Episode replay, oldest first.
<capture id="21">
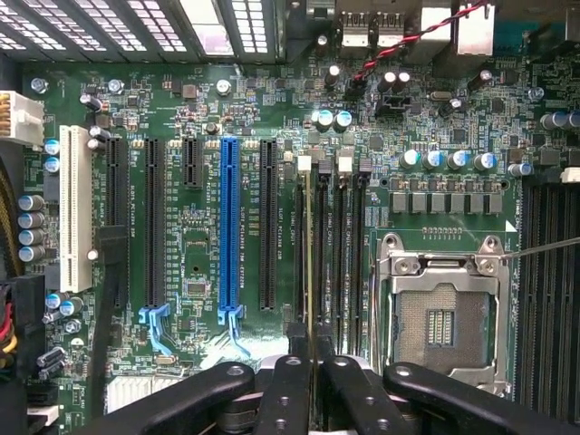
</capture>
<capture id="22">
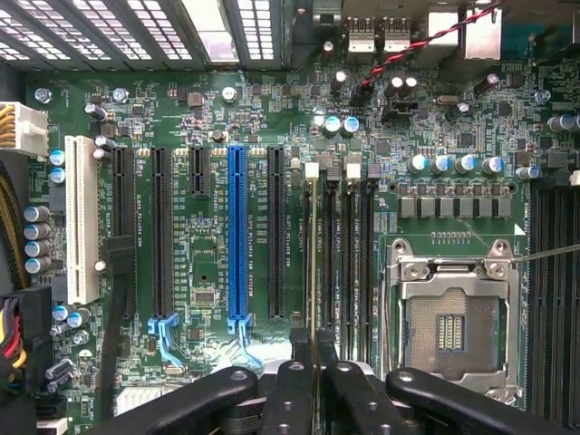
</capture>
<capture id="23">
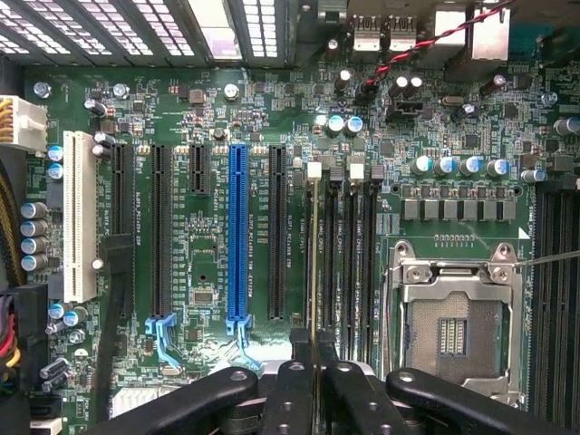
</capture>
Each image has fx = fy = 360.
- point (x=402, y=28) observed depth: 0.17 m
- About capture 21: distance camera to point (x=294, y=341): 0.13 m
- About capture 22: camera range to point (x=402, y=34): 0.18 m
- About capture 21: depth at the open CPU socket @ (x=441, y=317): 0.20 m
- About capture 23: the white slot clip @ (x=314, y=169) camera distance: 0.17 m
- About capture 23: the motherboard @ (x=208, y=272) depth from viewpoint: 0.19 m
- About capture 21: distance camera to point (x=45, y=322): 0.19 m
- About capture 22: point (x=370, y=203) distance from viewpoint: 0.19 m
